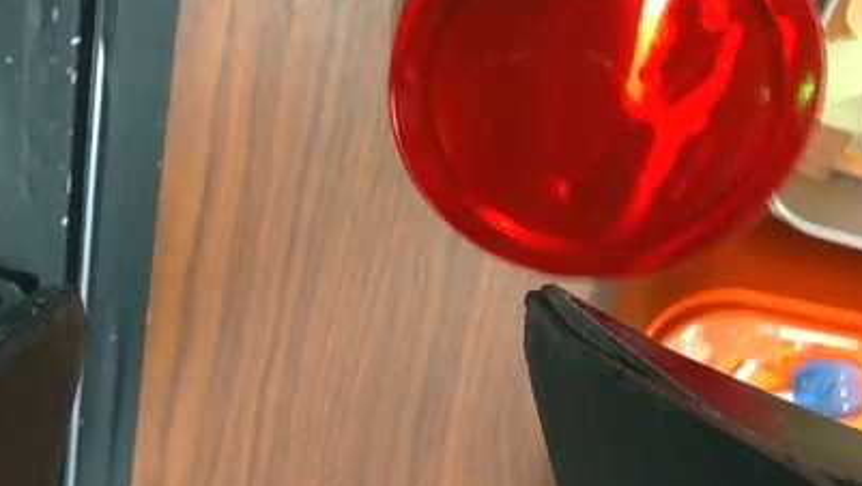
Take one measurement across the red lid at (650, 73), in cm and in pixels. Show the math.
Real size: about 6.0 cm
Edge pixels: (411, 176), (814, 3)
Apparent size = sqrt((814 - 411)^2 + (176 - 3)^2) = 439 px
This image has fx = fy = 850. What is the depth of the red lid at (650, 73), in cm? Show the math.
Depth = focal length * real size / apparent size = 850 * 6.0 / 439 = 11.6 cm
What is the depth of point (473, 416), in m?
0.312
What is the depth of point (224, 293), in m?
0.321
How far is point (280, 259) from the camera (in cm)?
30.8
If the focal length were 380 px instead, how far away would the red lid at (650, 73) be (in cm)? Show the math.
Depth = focal length * real size / apparent size = 380 * 6.0 / 439 = 5.2 cm
